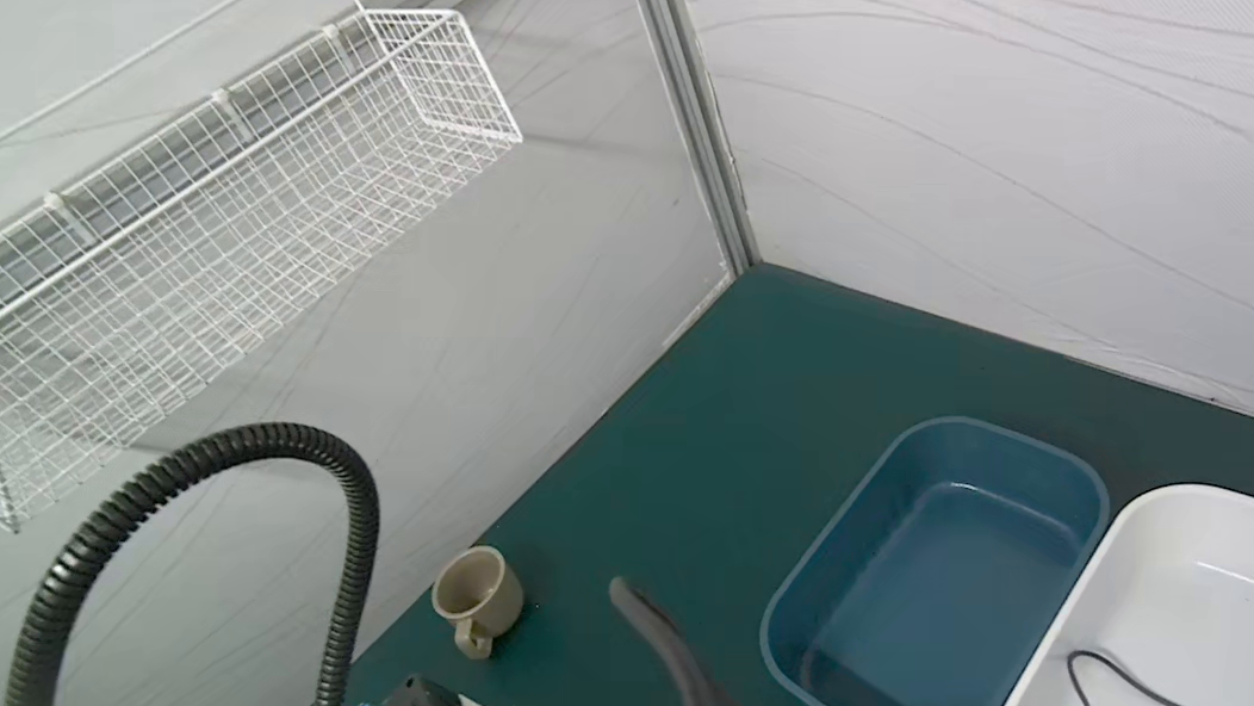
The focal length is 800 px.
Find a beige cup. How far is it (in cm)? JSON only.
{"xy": [476, 592], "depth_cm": 71.0}
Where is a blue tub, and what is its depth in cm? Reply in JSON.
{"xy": [920, 596], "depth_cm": 60.6}
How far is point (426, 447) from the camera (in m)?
0.763
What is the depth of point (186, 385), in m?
0.598
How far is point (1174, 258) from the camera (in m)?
0.607
